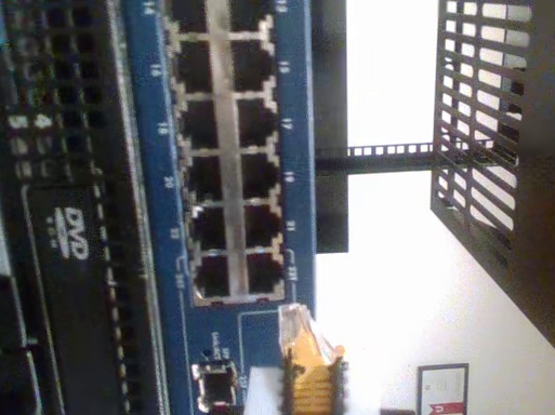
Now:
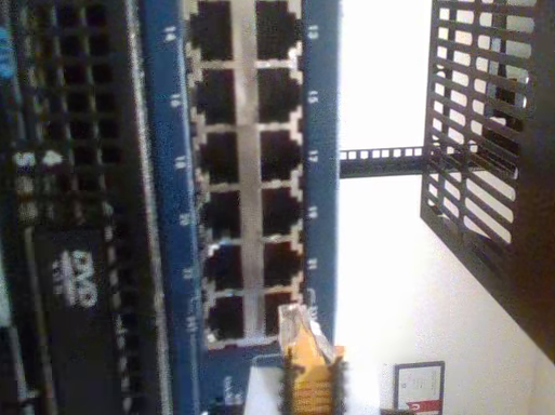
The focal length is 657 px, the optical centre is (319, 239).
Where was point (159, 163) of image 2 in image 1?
[143, 128]
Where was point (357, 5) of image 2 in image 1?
[376, 8]
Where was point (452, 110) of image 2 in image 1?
[461, 103]
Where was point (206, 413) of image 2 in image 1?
[195, 366]
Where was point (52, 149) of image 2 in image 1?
[42, 113]
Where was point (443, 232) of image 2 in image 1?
[452, 225]
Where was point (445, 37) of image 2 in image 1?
[452, 30]
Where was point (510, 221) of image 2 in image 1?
[512, 208]
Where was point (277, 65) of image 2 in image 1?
[249, 37]
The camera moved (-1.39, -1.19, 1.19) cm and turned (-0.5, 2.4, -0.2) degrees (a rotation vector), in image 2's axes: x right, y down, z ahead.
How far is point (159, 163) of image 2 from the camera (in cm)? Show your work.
Match in image 1: (143, 128)
Lens distortion: small
Corrected for the turn = (143, 128) rotated by (0.5, -2.4, 0.2) degrees = (113, 120)
Parallax in x = 113 - 159 = -46 px
Pixels from centre = 113 - 319 = -206 px
Depth = (focal length × move right - pixels from centre × move ahead) / parallax = (657 × (-1.39) - (-206) × 1.19) / (-46) = (-913.23 - (-245.14)) / (-46) = -668.09 / (-46) = 14.5 cm
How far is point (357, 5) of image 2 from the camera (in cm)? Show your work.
Match in image 1: (376, 8)
Lens distortion: small
Corrected for the turn = (376, 8) rotated by (0.5, -2.4, 0.2) degrees = (349, 2)
Parallax in x = 349 - 357 = -8 px, too small to triangulate
Estimated depth ≈ 138.4 cm
